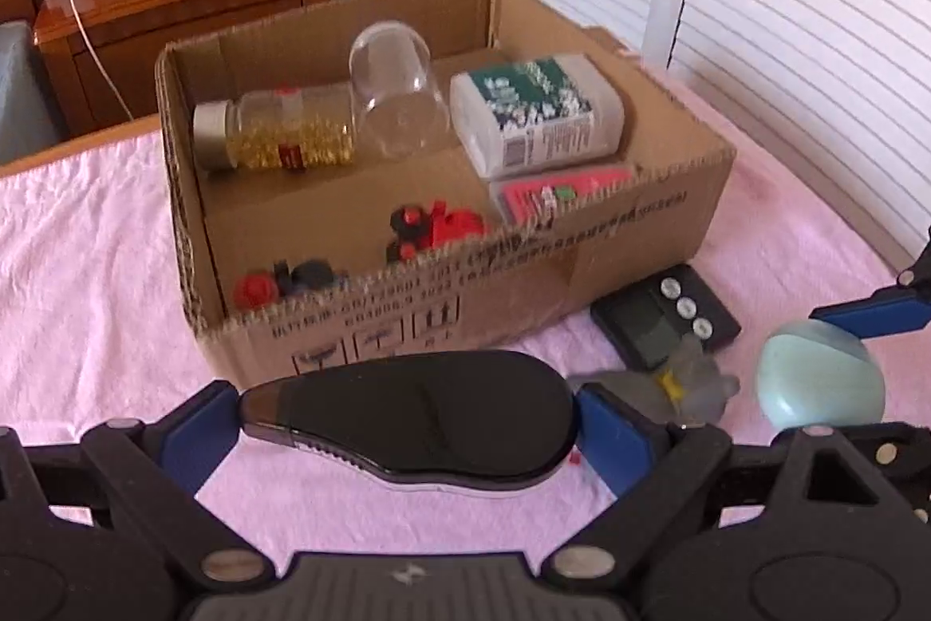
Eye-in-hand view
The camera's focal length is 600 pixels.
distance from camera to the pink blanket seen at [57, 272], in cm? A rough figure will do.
31 cm or so.
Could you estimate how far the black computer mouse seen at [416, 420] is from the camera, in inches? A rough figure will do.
5 in, roughly.
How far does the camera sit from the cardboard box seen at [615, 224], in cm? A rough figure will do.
Around 24 cm.
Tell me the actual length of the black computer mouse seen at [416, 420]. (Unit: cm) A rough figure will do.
I'd put the black computer mouse seen at [416, 420] at 8 cm.
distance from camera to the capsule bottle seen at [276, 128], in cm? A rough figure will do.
It's roughly 32 cm from the lens.
